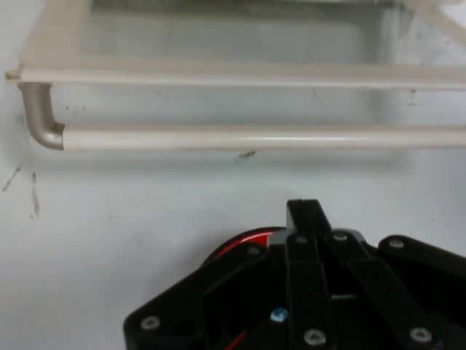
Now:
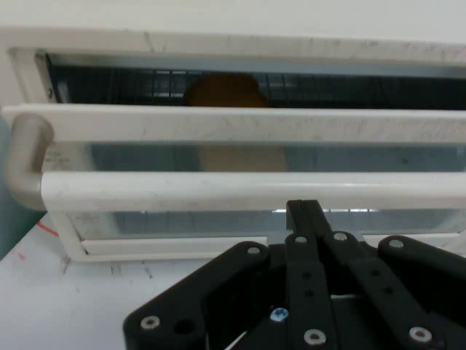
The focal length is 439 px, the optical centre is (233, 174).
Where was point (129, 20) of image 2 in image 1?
out of view
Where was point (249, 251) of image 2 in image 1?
on the gripper
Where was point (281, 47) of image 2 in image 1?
out of view
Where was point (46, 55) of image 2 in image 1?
out of view
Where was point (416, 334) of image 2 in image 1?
on the gripper
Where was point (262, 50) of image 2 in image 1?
out of view
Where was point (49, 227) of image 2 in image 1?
out of view
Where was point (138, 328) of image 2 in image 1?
on the gripper
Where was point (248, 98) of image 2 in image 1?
out of view
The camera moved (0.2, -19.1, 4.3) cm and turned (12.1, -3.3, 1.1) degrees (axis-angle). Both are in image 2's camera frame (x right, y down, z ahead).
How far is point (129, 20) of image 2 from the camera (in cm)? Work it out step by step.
Match in image 1: out of view, so can't triangulate
Depth by eye ≈ 25.7 cm
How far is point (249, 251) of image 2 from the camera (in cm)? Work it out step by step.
Match in image 1: it moves with the camera, so can't triangulate
Depth by eye ≈ 14.1 cm
